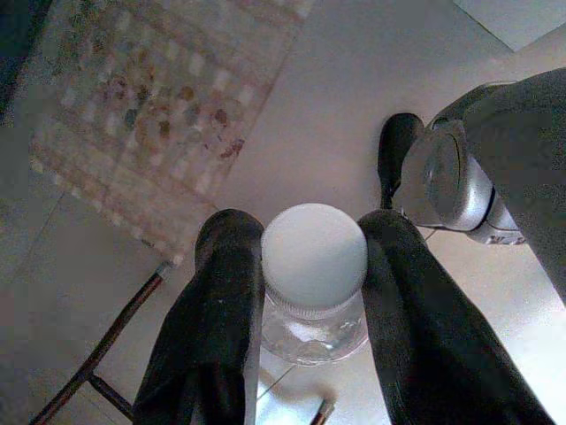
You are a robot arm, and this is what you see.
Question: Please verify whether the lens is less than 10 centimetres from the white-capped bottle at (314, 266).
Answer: yes

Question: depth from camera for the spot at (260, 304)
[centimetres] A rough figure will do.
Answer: 7 centimetres

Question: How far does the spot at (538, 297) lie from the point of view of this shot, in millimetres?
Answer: 571 millimetres

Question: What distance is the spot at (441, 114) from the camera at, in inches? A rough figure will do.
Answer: 11 inches

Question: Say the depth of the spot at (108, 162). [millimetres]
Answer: 709 millimetres

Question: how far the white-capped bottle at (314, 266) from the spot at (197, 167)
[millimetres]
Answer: 617 millimetres

